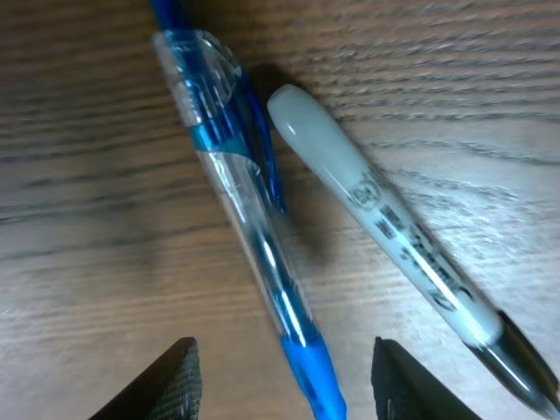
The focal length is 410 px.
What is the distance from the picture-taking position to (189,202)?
0.102 metres

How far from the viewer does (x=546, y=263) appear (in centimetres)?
11.1

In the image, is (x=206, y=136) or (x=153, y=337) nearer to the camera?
(x=206, y=136)

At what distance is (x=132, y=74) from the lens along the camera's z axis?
0.287ft

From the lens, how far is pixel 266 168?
9.6cm

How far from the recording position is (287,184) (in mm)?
100

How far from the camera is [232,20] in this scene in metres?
0.083

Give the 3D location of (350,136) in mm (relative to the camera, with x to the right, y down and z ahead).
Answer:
(16, -17, 94)

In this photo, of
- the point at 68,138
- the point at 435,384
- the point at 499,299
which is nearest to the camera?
the point at 435,384

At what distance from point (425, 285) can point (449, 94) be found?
46 millimetres

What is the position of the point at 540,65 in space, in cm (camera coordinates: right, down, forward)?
(5.7, -3.2, 8.7)

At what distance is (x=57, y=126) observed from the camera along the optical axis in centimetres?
9.2

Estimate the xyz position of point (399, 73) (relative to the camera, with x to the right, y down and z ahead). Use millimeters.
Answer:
(26, -30, 88)

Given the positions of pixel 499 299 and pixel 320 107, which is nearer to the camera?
pixel 320 107

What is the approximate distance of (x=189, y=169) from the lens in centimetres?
9.8

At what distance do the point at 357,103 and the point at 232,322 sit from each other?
0.072m

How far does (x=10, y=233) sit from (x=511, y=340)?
0.136 meters

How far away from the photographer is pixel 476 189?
3.96 inches

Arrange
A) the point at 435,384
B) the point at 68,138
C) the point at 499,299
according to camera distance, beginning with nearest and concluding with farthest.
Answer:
the point at 435,384 → the point at 68,138 → the point at 499,299

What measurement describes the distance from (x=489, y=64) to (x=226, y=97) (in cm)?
5.7

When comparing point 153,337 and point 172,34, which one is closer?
point 172,34

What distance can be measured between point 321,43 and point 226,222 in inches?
1.91

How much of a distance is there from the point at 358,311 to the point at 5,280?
0.325ft
